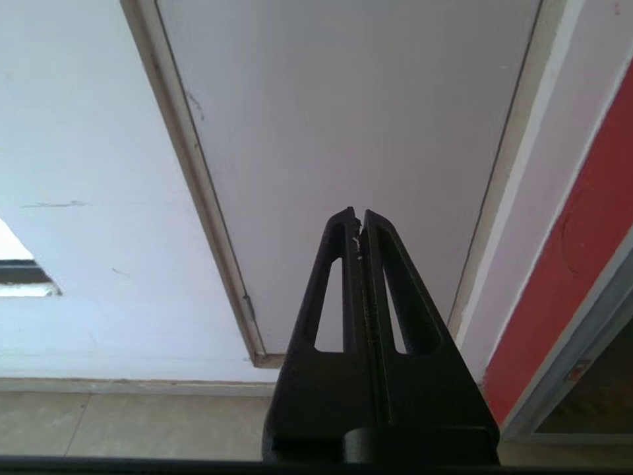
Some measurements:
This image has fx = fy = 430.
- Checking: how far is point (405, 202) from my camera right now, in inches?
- Relative to the camera, point (405, 202) sits at a depth of 31.5 in.
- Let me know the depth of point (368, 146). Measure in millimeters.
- Point (368, 146) is at a depth of 709 mm.
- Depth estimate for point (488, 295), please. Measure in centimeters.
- Point (488, 295) appears at a camera distance of 94.5 cm.
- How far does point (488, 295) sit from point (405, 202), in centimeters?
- The vector from point (405, 202) to point (488, 295) has a length of 32.4 cm.
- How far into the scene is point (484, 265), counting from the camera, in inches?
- From where the picture was taken, point (484, 265) is about 35.1 in away.
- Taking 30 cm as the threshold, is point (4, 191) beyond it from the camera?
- Yes
